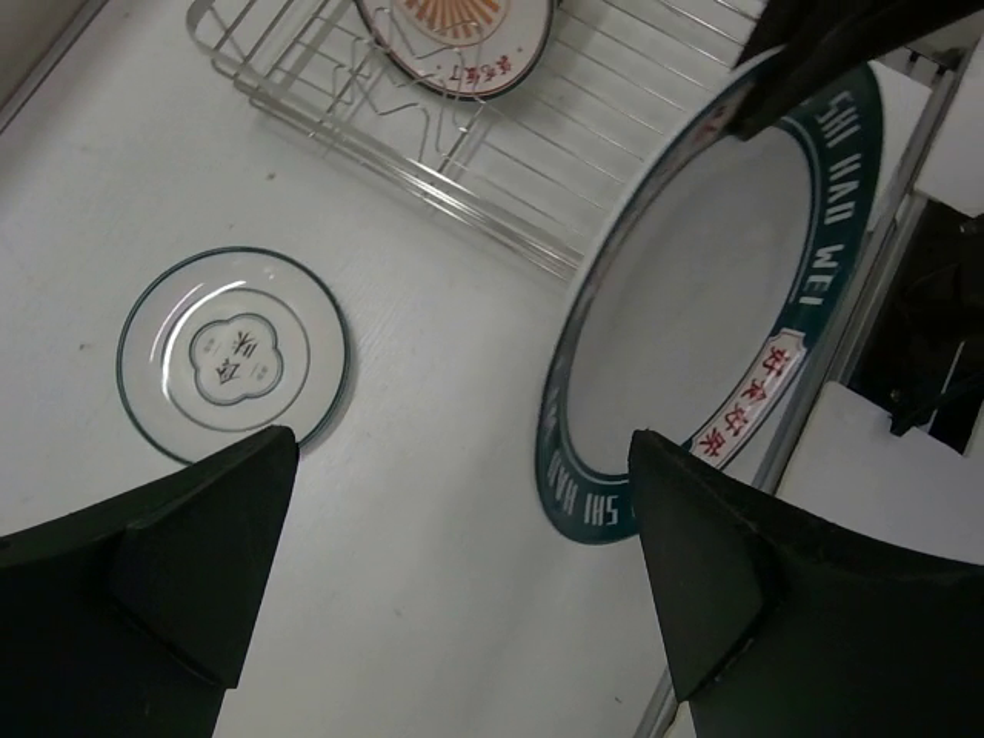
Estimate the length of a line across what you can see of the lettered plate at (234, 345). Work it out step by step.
Actual span: about 18.3 cm
Edge pixels: (117, 369), (346, 334)
Span in the image = sqrt((346 - 117)^2 + (369 - 334)^2) = 232 px
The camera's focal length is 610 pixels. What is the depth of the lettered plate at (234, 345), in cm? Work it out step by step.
Distance from the camera = focal length * actual span / span in the image = 610 * 18.3 / 232 = 48.1 cm
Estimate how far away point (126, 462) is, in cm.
46.8
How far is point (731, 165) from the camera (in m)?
0.194
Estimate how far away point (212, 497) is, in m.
0.107
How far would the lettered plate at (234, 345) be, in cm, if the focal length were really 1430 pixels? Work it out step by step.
Distance from the camera = focal length * actual span / span in the image = 1430 * 18.3 / 232 = 112.8 cm
